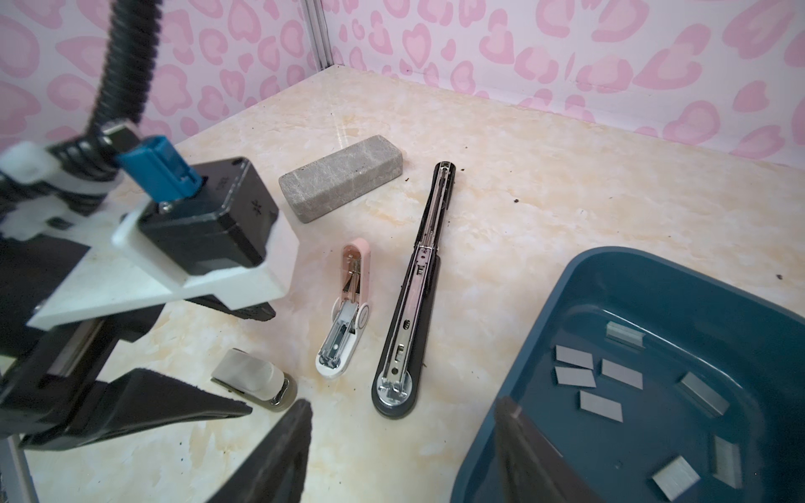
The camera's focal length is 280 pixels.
**Question:** Does dragging the staples leftward take it away from the middle of the image?
**Answer:** no

**Question:** Drag the small grey stapler at x=253, y=376 horizontally toward the nearest side edge of the frame. Which of its sides is at the back, right or left?
**Answer:** right

**Question:** Flicking between left and right images of a stereo camera here, which would appear to jump more: the grey speckled block at x=339, y=183 or the small grey stapler at x=253, y=376?
**Answer:** the small grey stapler

**Question:** Should a rope on the staples be pulled leftwards to centre it in the frame?
**Answer:** yes

**Question:** Which side of the gripper, from the camera's view, would a correct description put the grey speckled block at x=339, y=183 on, left or right?
**Answer:** left

